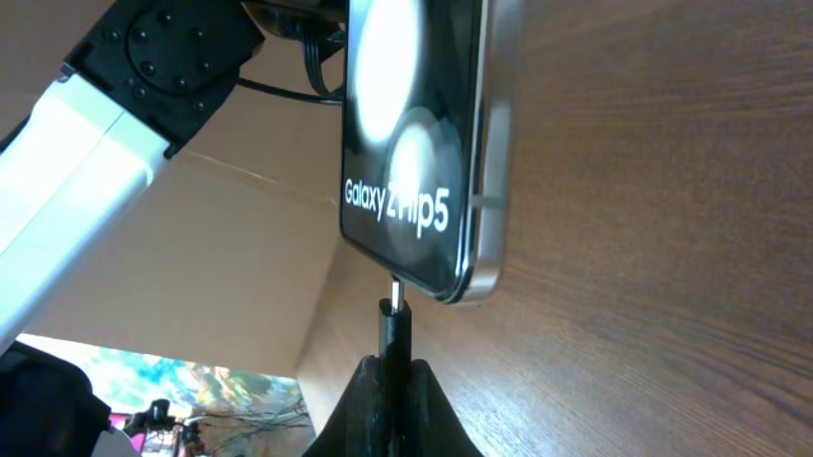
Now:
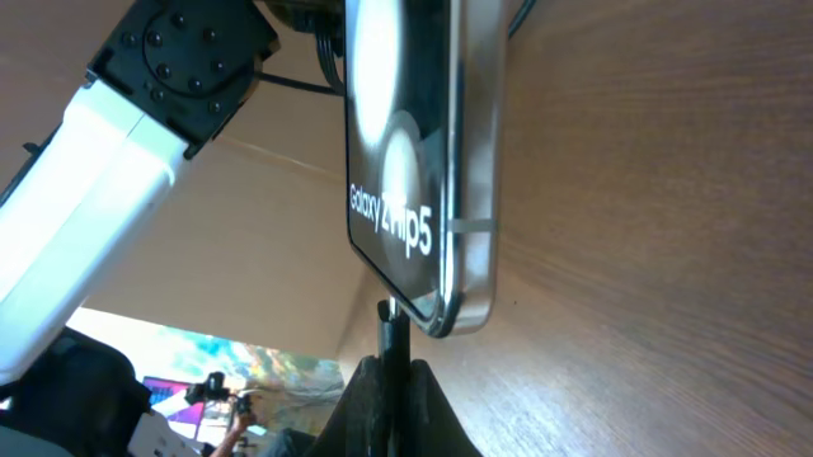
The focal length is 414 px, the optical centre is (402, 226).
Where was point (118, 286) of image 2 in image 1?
[53, 305]
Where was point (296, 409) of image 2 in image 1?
[247, 435]
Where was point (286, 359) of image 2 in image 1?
[236, 383]
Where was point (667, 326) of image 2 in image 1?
[622, 317]
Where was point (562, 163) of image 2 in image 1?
[520, 171]
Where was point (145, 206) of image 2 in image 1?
[114, 203]
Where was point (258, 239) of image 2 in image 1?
[212, 253]
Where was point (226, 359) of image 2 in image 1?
[170, 386]
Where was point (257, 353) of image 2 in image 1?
[204, 378]
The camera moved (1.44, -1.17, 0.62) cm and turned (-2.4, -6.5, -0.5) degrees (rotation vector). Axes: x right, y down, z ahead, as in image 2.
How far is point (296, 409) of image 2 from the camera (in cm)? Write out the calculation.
In image 1: (247, 435)
Lens distortion: small
With the camera's turn undone = (247, 435) rotated by (2.4, 6.5, 0.5) degrees = (299, 406)
Parallax in x = 299 - 296 = 3 px, too small to triangulate
Depth by eye ≈ 276.0 cm
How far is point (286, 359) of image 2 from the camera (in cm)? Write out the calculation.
In image 1: (236, 383)
Lens distortion: small
With the camera's turn undone = (236, 383) rotated by (2.4, 6.5, 0.5) degrees = (289, 357)
Parallax in x = 289 - 286 = 3 px, too small to triangulate
Depth by eye ≈ 283.2 cm
